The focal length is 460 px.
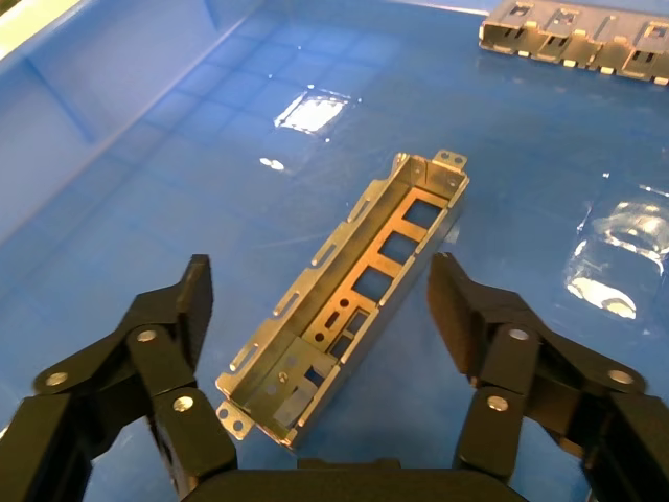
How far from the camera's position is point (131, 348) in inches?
4.19

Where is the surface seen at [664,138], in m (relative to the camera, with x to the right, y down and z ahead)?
(0.146, -0.050, 0.215)

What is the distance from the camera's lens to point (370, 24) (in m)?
0.297

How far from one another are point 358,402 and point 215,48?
25.8 centimetres

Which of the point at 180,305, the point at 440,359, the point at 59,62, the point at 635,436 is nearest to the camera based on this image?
the point at 635,436

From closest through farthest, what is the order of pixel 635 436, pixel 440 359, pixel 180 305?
pixel 635 436
pixel 180 305
pixel 440 359

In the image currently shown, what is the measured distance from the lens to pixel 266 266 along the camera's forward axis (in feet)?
0.682

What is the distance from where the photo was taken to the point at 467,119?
9.42 inches

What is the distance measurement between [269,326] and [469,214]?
0.102 metres

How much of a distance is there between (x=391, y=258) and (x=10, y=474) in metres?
0.151

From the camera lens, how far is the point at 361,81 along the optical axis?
0.268 meters

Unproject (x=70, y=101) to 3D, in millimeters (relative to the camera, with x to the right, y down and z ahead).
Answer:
(-150, -85, 245)

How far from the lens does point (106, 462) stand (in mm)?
168

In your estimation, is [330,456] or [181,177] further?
[181,177]

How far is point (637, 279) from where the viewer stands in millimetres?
181

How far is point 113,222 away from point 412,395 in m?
0.176

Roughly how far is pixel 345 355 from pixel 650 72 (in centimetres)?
20.6

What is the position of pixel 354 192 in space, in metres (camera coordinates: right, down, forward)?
(0.009, -0.028, 0.223)

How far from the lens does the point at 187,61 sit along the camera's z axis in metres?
0.299

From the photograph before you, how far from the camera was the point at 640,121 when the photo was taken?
8.77 inches

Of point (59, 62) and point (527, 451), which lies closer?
point (527, 451)

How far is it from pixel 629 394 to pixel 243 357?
0.372 feet

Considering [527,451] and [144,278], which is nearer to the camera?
[527,451]
